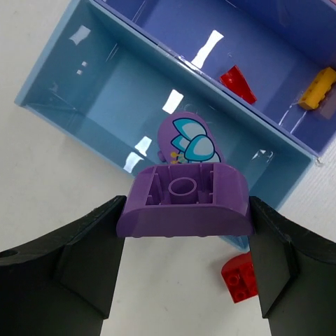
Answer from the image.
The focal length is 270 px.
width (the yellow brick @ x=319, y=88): 16 millimetres
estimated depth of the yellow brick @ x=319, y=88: 208 millimetres
